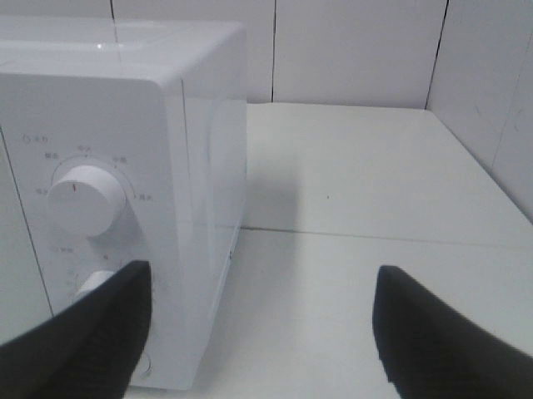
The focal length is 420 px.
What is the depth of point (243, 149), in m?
0.499
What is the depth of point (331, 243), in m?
0.504
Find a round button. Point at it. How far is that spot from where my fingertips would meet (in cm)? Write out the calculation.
Where the fingertips would meet: pixel (267, 291), depth ≈ 12.0 cm
Round button: pixel (87, 197), depth ≈ 22.0 cm
Ahead = object depth - fingertip depth = 22.0 - 12.0 = 10.0 cm
Right of the fingertips ≈ -9.4 cm
Down from the fingertips ≈ -2.4 cm
Total distance = √(ahead² + right² + down²) = √(10.0² + (-9.4)² + (-2.4)²) = 13.9 cm
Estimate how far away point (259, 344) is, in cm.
36.3
